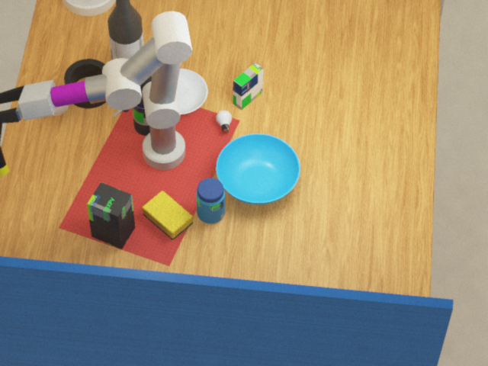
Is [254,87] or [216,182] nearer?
[216,182]

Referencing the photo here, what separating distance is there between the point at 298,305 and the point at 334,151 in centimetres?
61.7

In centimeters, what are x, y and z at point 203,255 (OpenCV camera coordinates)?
(-8.6, 15.4, 303.8)

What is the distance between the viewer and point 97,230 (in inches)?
118.98

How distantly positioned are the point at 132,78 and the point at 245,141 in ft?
1.27

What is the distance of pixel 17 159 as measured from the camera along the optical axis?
3.17 m

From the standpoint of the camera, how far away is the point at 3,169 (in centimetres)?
300.6

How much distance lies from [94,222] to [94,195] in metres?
0.07

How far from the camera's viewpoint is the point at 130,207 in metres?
2.98

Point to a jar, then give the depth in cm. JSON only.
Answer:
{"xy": [210, 200], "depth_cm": 300.3}

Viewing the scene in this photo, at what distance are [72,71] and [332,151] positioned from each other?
62.3cm

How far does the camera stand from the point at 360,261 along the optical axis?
303.2 centimetres

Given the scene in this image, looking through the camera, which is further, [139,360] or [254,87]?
[254,87]

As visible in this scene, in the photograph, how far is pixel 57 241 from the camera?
3053 millimetres

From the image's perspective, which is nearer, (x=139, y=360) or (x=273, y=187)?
(x=139, y=360)

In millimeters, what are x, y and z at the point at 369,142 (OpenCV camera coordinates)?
(283, -90, 3205)

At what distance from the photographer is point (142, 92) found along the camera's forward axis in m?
3.04

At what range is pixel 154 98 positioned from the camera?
2.98m
